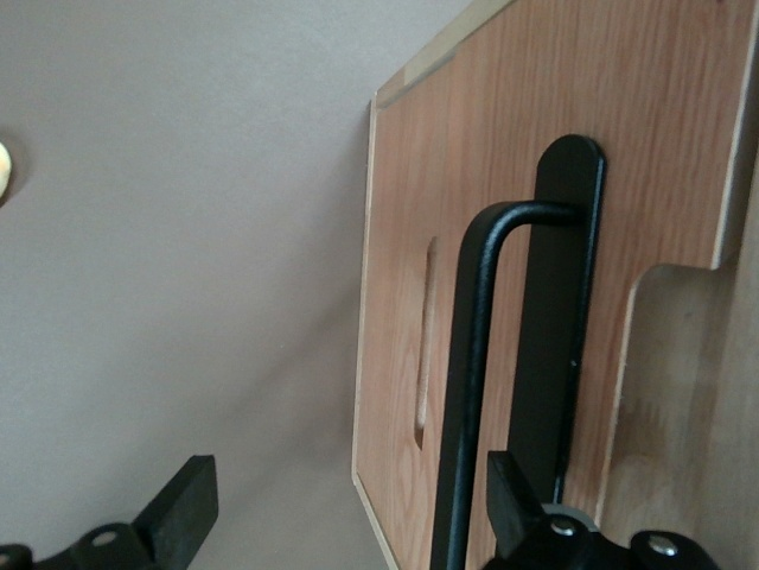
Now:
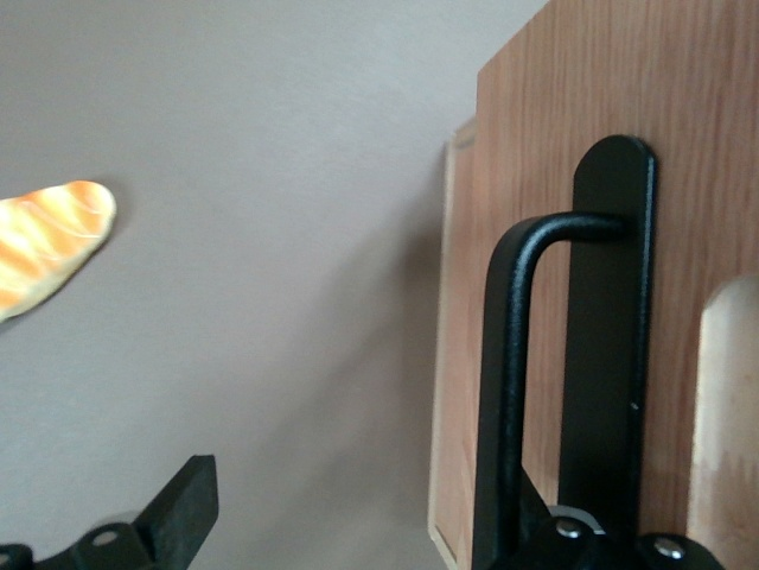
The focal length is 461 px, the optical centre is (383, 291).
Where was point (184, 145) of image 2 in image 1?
[87, 95]
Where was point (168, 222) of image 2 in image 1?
[75, 179]
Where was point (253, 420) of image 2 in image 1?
[176, 379]
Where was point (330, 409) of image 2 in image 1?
[254, 367]
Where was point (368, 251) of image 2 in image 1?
[290, 211]
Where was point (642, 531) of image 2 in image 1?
moved
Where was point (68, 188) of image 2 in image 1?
out of view
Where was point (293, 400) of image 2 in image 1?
[216, 359]
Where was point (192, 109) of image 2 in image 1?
[93, 56]
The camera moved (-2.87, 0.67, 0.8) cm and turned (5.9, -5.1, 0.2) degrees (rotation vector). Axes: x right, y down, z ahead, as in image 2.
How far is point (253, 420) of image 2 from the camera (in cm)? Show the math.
Same point in image 1: (176, 379)
Lens distortion: small
Without the rotation = (176, 379) rotated by (-5.9, 5.1, -0.2) degrees = (219, 426)
Parallax in x = 219 - 253 = -34 px
Pixels from centre = 219 - 383 = -164 px
Depth = (focal length * move right - pixels from centre * move ahead) / parallax = (461 * (-2.87) - (-164) * 0.8) / (-34) = (-1323.07 - (-131.2)) / (-34) = -1191.87 / (-34) = 35.1 cm
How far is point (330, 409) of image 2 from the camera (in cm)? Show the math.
Same point in image 1: (254, 367)
Lens distortion: small
Without the rotation = (254, 367) rotated by (-5.9, 5.1, -0.2) degrees = (295, 415)
Parallax in x = 295 - 330 = -35 px
Pixels from centre = 295 - 383 = -88 px
Depth = (focal length * move right - pixels from centre * move ahead) / parallax = (461 * (-2.87) - (-88) * 0.8) / (-35) = (-1323.07 - (-70.4)) / (-35) = -1252.67 / (-35) = 35.8 cm
